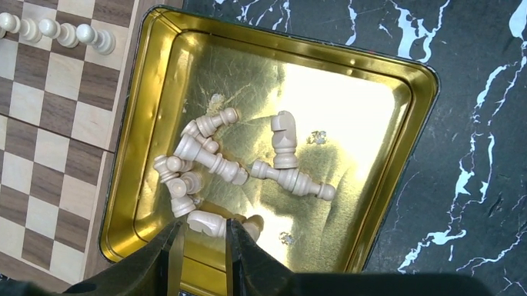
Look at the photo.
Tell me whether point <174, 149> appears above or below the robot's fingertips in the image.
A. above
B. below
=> A
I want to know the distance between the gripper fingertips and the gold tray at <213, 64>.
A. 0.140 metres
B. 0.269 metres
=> A
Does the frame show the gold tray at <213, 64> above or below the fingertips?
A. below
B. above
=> B
